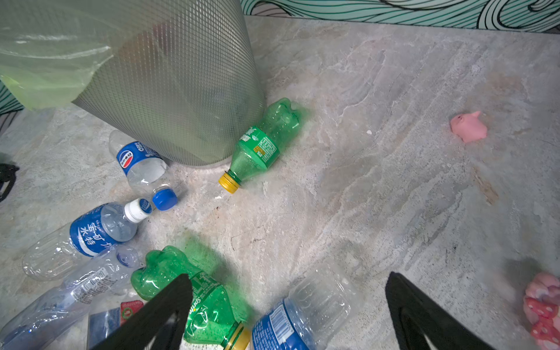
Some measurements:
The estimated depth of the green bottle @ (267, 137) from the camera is 28.9cm.
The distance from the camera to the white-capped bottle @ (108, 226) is 27.7cm.
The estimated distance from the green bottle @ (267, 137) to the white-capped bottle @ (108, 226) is 25.4cm.
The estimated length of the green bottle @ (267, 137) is 15.6cm.
